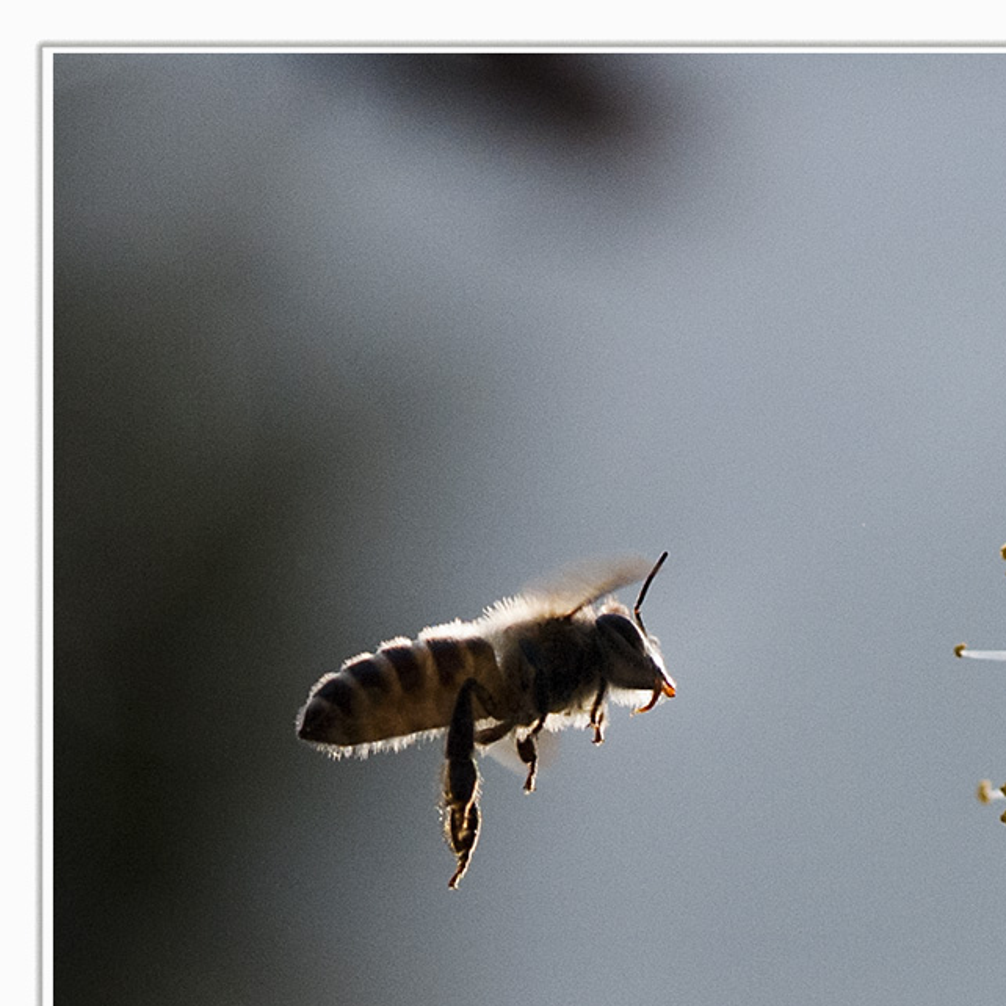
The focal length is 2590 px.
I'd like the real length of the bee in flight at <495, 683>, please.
0.5 inches.
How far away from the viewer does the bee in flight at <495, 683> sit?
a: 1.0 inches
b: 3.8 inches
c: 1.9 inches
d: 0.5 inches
b: 3.8 inches
